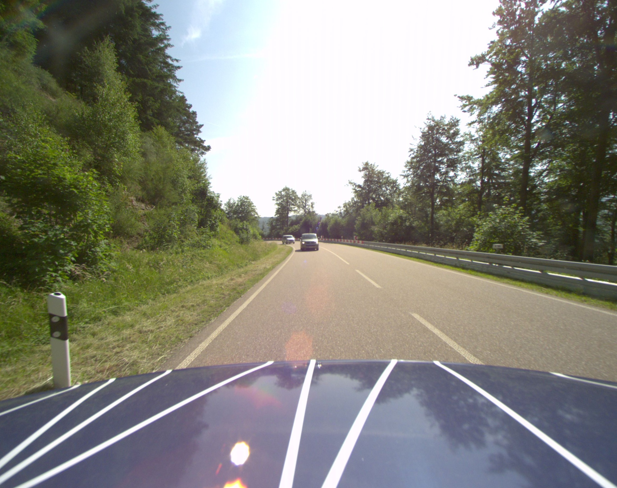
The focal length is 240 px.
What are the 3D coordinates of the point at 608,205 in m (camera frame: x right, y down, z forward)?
(34.93, -4.43, 27.00)

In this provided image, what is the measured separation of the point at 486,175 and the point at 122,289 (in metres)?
43.2

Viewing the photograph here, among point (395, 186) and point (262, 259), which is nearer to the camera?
point (262, 259)

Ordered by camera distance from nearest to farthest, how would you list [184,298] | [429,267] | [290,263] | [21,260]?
[21,260] < [184,298] < [429,267] < [290,263]

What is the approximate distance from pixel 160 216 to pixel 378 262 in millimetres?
11767

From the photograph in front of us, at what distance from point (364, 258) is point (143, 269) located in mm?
12409

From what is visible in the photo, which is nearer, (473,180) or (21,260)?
(21,260)

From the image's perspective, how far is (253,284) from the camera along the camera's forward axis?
28.7 feet

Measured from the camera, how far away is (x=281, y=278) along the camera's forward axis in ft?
32.6

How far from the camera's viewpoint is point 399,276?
9.23 metres

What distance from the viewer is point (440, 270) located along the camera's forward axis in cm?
1036

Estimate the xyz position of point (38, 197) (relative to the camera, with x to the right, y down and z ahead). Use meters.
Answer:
(-6.36, -1.09, 5.79)

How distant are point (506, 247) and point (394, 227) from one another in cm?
1489

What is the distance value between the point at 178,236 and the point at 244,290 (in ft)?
15.1

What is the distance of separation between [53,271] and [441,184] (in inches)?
1612

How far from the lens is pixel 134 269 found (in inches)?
297

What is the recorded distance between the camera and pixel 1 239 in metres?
5.95

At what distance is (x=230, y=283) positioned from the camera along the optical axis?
28.8ft

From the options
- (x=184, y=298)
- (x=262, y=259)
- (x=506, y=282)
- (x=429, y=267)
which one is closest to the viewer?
(x=184, y=298)

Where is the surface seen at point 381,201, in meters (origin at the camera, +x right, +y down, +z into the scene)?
(17.39, -10.14, 56.61)

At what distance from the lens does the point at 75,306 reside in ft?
16.5

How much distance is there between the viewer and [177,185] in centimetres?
1523

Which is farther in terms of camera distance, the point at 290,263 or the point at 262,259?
the point at 262,259
